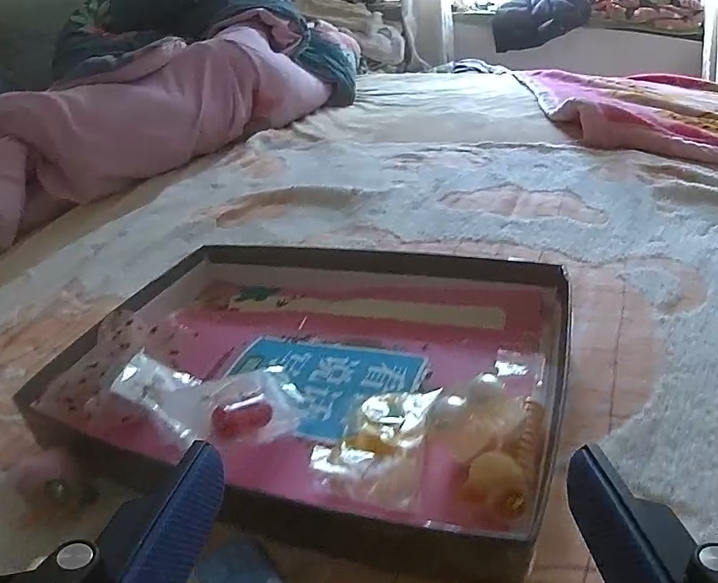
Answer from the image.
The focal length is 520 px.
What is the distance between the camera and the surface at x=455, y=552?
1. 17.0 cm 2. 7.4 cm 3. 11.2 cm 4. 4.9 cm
1
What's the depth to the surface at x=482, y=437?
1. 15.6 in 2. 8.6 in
2
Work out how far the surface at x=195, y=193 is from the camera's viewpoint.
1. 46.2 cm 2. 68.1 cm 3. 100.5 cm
2
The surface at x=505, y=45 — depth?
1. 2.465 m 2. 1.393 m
1
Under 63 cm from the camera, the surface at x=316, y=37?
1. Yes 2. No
2
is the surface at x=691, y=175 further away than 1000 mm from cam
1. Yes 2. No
2
